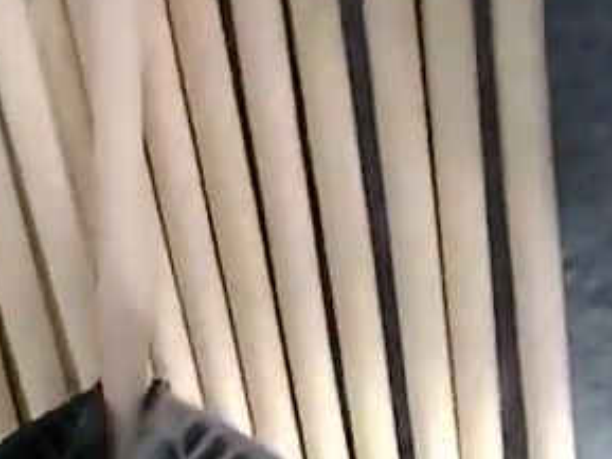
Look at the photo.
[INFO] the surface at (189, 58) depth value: 0.11 meters.
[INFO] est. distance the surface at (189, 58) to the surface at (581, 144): 0.05 meters.
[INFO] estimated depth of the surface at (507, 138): 0.12 meters.
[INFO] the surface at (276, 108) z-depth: 0.12 meters.
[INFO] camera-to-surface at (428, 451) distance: 0.13 meters.
